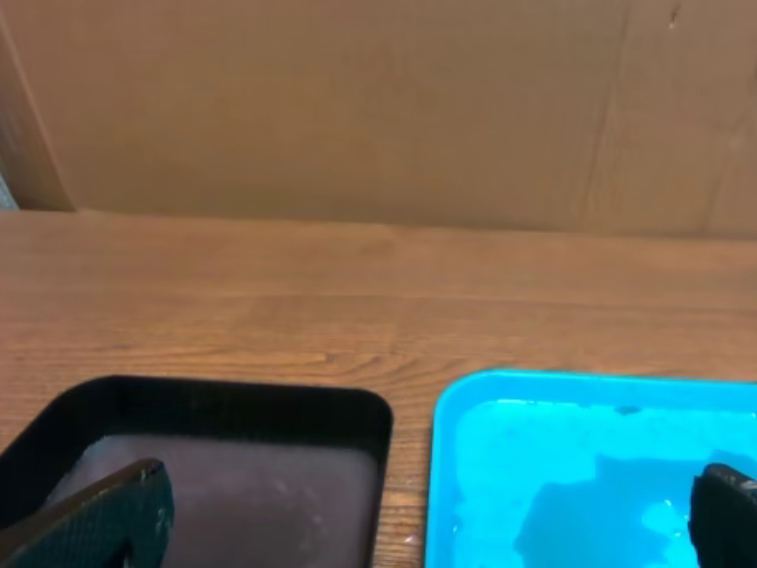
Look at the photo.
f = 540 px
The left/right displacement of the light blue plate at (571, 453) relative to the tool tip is 8.4 cm right.
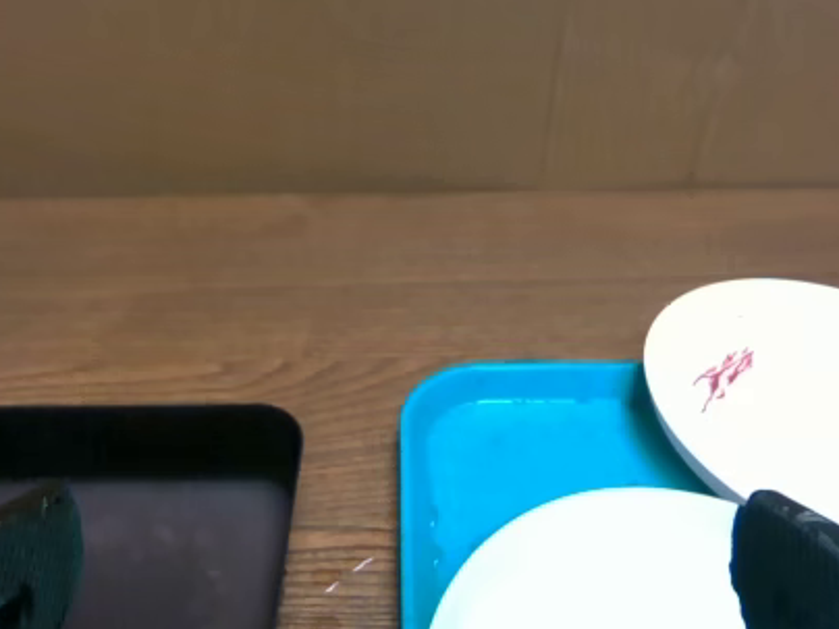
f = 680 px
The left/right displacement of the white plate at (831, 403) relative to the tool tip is 22.2 cm right.
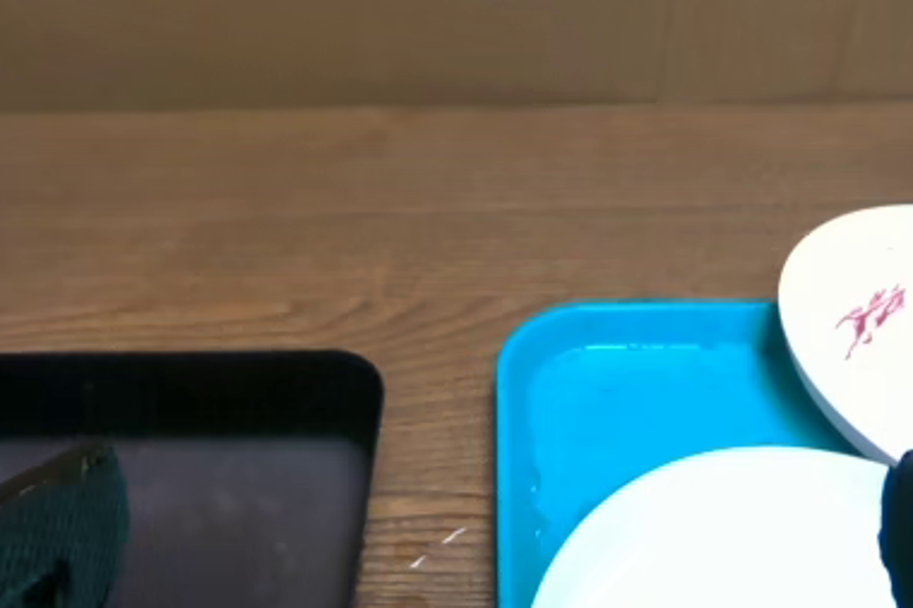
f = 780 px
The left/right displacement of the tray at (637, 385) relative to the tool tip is 5.9 cm right.
